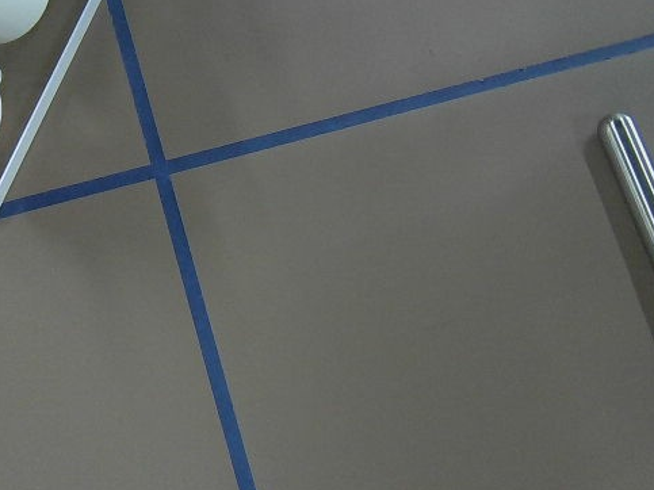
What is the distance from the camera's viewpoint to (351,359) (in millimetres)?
418

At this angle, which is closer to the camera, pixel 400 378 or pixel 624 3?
pixel 400 378

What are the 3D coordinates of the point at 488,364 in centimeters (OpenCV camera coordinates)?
(10.8, 8.1, 42.7)

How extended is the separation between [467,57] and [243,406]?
0.949ft

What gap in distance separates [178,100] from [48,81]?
0.284ft

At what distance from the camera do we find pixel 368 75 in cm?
44.3

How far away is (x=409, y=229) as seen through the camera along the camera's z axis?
0.43 meters

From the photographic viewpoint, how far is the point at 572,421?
1.405 feet

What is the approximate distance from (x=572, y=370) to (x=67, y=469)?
13.16 inches

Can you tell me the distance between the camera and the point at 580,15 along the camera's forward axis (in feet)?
1.53

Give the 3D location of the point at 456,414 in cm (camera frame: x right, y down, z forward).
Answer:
(8.6, 11.2, 42.1)

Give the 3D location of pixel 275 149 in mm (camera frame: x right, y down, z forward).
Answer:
(-35, -65, 430)

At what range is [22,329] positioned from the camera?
39.8cm

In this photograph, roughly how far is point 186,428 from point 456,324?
190 mm

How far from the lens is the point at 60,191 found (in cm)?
41.1

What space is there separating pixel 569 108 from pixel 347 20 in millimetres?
173

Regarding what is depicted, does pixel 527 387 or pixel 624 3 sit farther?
pixel 624 3

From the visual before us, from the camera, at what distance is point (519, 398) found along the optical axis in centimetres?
42.7

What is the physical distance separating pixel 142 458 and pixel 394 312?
18.5cm

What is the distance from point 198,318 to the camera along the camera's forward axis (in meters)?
0.41

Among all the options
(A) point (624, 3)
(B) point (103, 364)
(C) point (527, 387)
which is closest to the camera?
(B) point (103, 364)

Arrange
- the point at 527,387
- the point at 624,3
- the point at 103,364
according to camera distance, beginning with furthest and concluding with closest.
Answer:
the point at 624,3
the point at 527,387
the point at 103,364

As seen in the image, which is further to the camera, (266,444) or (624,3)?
(624,3)
